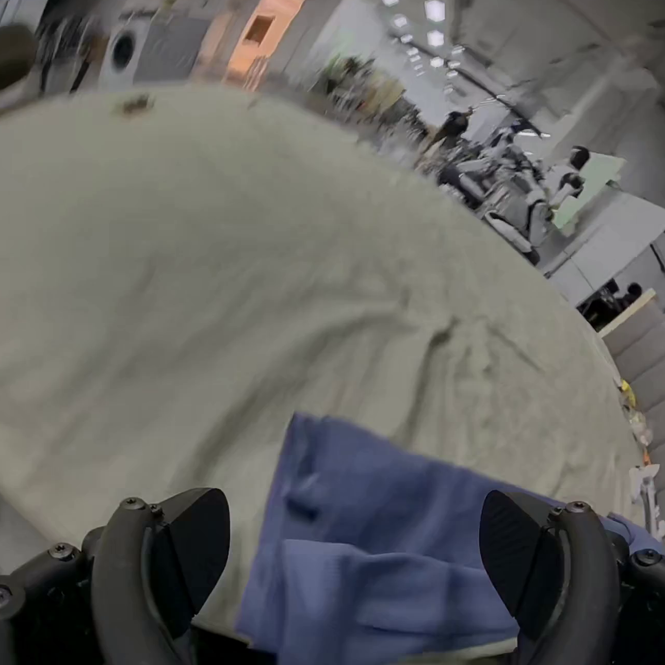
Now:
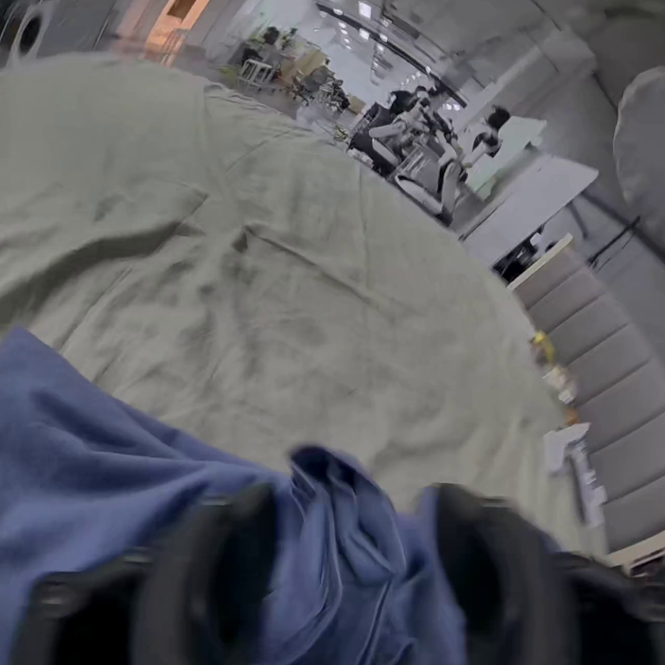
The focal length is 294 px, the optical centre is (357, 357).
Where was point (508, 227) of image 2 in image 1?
[592, 267]
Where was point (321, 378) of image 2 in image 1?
[538, 426]
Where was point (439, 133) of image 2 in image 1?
[526, 172]
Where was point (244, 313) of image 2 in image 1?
[505, 385]
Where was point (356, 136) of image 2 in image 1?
[444, 170]
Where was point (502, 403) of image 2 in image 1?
[605, 443]
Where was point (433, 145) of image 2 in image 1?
[518, 180]
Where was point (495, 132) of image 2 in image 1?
[578, 172]
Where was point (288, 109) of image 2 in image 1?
[374, 138]
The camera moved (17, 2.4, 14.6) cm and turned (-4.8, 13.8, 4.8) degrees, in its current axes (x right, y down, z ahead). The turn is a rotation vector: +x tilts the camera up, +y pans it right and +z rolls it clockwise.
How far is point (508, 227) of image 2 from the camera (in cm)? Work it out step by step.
In image 1: (592, 267)
Lens distortion: too large to triangulate
Estimated depth ≈ 265.5 cm
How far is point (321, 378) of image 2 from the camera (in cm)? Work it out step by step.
In image 1: (538, 426)
Lens distortion: too large to triangulate
Estimated depth ≈ 20.9 cm
